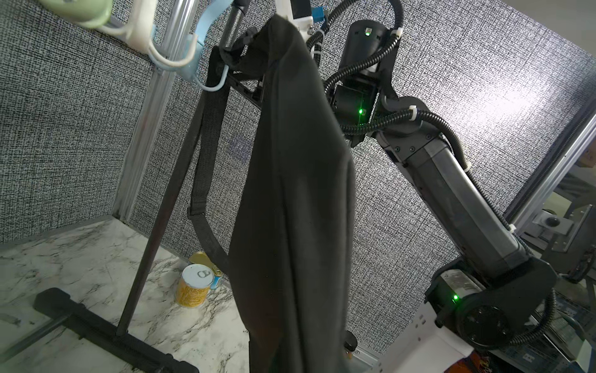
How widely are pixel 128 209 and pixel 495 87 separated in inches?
42.14

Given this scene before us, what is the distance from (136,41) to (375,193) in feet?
1.79

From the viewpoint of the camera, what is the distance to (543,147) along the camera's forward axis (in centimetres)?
52.1

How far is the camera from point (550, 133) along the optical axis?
51.4 centimetres

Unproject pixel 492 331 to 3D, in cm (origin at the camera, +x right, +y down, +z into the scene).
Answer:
(21.1, 14.8, 23.3)

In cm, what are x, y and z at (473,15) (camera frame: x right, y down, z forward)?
(39.4, -38.5, 48.7)

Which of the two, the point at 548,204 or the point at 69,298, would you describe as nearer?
the point at 69,298

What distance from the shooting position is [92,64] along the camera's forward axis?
17.20 inches

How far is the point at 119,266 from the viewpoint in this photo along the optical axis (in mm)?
490

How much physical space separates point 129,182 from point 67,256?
0.779 feet

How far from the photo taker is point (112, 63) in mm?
469

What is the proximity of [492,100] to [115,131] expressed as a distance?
96.2 centimetres

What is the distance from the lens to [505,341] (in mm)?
232

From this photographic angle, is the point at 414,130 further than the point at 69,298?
No

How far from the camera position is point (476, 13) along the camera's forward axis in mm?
485

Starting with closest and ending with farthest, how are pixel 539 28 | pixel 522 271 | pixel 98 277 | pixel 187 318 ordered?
1. pixel 187 318
2. pixel 522 271
3. pixel 98 277
4. pixel 539 28

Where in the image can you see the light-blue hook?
[193, 64]

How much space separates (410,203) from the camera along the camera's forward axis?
57.5cm
